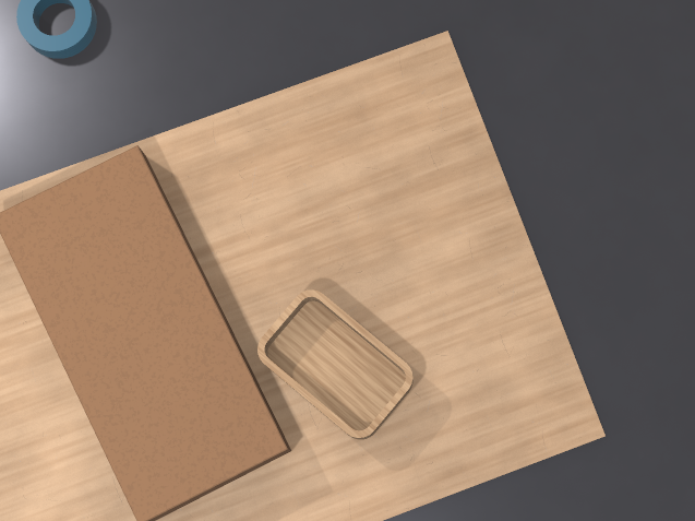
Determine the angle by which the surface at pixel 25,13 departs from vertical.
approximately 90°

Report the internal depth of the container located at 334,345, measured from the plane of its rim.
approximately 2.2 cm

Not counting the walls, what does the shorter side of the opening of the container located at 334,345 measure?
approximately 5.6 cm

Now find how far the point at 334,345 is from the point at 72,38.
approximately 30.3 cm

